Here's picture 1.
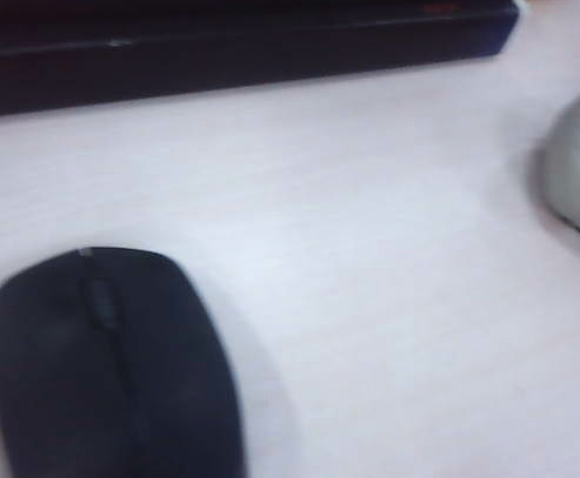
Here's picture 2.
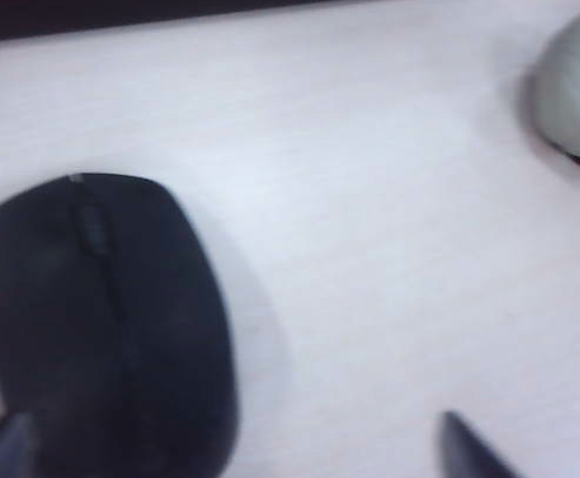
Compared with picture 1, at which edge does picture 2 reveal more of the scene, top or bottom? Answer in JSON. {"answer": "bottom"}
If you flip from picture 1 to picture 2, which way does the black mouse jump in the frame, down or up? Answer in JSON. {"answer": "up"}
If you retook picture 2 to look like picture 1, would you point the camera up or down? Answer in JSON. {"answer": "up"}
